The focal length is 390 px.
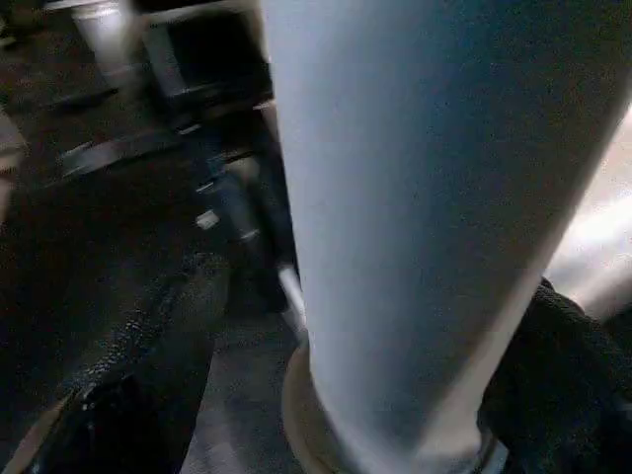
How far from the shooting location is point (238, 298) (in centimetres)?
21.6

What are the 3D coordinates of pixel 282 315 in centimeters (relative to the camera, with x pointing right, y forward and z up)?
(-1.7, 20.5, -3.9)

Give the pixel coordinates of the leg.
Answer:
[415, 197]

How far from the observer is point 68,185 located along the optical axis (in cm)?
31.6

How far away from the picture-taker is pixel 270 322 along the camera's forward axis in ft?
0.667

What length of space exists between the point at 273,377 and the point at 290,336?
0.075ft

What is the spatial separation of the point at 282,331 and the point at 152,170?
19.7cm

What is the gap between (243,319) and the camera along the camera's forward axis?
20.6 centimetres

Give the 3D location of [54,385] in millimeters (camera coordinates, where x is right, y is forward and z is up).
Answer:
(-130, 193, -72)

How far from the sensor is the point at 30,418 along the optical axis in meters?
0.183

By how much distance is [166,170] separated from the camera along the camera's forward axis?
1.035ft

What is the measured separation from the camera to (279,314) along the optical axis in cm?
20.6

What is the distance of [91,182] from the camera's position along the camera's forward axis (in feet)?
1.037
